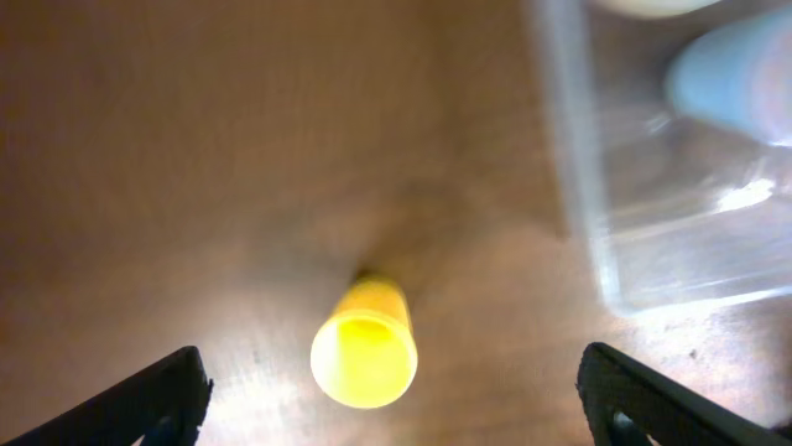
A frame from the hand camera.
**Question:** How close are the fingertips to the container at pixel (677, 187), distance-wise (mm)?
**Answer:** 323 mm

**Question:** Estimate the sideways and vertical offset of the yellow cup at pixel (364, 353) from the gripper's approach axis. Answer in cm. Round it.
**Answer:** 3 cm left, 17 cm down

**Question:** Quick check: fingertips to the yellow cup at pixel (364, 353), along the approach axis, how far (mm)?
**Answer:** 179 mm

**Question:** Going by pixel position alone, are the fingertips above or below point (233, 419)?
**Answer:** above

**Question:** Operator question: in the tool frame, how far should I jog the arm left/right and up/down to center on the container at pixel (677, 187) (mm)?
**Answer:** 224 mm right, 42 mm down

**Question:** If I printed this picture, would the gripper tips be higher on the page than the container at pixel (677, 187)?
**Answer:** no

